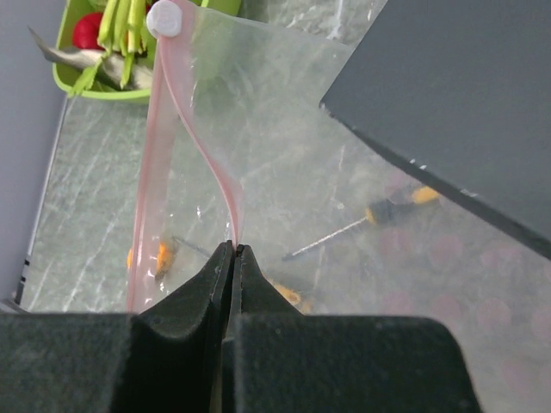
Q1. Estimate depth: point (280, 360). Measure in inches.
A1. 1.2 in

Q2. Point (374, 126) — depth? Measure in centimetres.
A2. 9.3 cm

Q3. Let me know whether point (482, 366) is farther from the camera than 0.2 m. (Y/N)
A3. Y

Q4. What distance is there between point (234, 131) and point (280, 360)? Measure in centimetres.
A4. 40.5 cm

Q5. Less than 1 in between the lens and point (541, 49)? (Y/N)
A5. N

